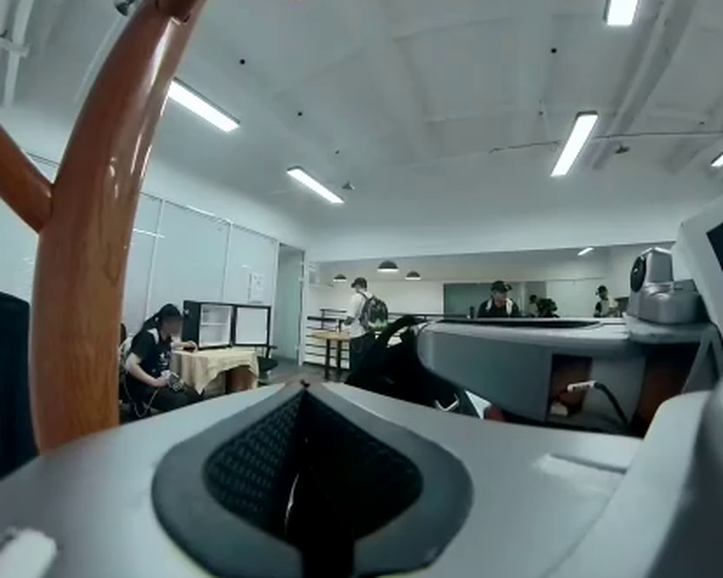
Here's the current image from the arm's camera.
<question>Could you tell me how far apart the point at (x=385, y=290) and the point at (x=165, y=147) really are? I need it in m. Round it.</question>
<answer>They're about 4.6 meters apart.</answer>
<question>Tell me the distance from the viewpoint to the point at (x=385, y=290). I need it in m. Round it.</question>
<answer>Roughly 5.6 meters from the viewpoint.</answer>
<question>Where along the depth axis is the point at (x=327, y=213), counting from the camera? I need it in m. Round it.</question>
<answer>5.1 meters or so.</answer>
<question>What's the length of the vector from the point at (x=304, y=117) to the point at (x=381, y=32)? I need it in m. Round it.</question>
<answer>Roughly 1.5 meters.</answer>
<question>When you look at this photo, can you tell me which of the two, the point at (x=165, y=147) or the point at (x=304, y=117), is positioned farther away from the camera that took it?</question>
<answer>The point at (x=304, y=117), I'd say.</answer>
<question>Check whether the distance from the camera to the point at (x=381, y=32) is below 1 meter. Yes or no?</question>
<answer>no</answer>
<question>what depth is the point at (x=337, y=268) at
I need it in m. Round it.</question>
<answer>Around 5.3 meters.</answer>
